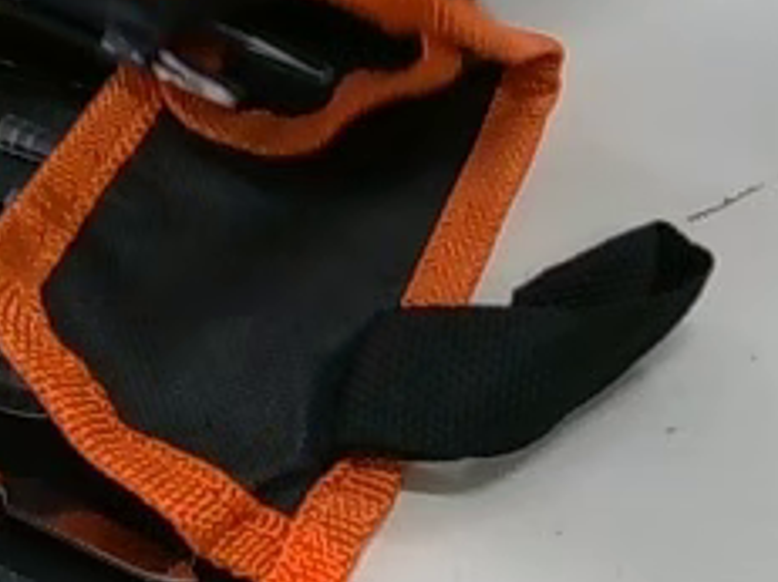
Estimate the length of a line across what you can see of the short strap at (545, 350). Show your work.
True size ~ 5.2 cm
Edges: (338, 421), (698, 298)
Size in pixels = sqrt((698 - 338)**2 + (421 - 298)**2) = 380 px
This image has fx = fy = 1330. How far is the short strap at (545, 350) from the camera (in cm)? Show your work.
Depth = focal length * true size / size in pixels = 1330 * 5.2 / 380 = 18.2 cm
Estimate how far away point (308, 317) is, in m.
0.184
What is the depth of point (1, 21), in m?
0.220
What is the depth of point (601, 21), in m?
0.233
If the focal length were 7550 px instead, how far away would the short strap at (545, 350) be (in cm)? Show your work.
Depth = focal length * true size / size in pixels = 7550 * 5.2 / 380 = 103.3 cm
